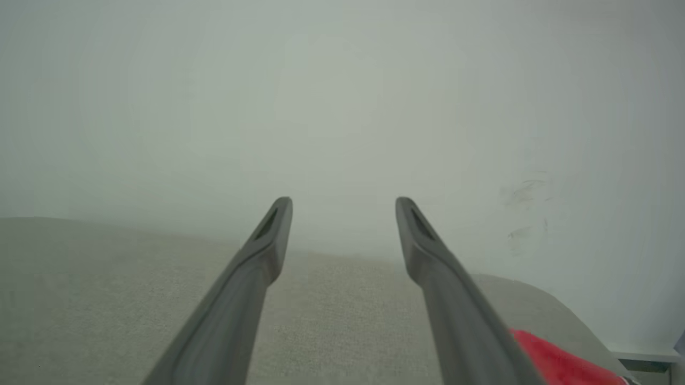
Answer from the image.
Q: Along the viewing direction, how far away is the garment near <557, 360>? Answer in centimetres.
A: Close to 24.6 centimetres.
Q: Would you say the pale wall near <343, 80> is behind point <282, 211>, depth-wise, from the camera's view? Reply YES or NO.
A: YES.
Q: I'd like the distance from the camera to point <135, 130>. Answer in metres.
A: 0.605 metres.
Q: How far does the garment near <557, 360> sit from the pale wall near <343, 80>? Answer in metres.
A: The distance is about 0.520 metres.
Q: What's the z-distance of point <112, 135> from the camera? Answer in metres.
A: About 0.616 metres.
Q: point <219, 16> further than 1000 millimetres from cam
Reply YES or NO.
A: NO.
